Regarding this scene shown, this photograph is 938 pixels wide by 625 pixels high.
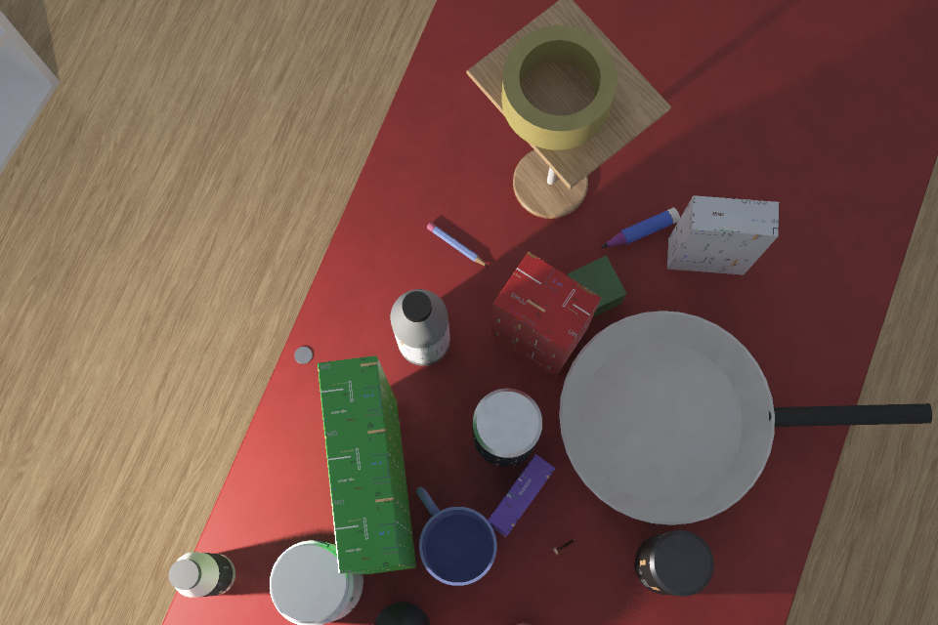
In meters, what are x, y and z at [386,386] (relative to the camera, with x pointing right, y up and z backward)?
(-0.083, -0.074, -1.152)

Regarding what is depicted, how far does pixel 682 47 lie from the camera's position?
1.431 meters

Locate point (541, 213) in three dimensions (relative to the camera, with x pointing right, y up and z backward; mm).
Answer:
(87, 118, -1375)

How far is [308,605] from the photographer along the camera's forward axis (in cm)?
115.2

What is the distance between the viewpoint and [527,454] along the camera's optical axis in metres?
1.253

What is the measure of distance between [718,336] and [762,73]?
0.350 meters

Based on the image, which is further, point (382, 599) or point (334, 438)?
point (382, 599)

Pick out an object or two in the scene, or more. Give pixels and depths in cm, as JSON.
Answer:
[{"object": "marker", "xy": [645, 228], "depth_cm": 136.0}, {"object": "cube", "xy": [601, 283], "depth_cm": 131.2}]

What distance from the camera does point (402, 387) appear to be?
133.7 cm

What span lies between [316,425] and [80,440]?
86.5 cm

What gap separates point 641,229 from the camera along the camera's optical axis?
1.360m

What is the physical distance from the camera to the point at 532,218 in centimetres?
138.2

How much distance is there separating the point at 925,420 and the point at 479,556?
512mm

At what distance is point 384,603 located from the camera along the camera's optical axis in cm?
128.3

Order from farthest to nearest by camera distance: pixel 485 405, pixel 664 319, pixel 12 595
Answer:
pixel 12 595 → pixel 664 319 → pixel 485 405

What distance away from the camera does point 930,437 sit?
79.44 inches

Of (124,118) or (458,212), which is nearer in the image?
(458,212)

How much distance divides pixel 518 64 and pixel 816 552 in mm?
1234
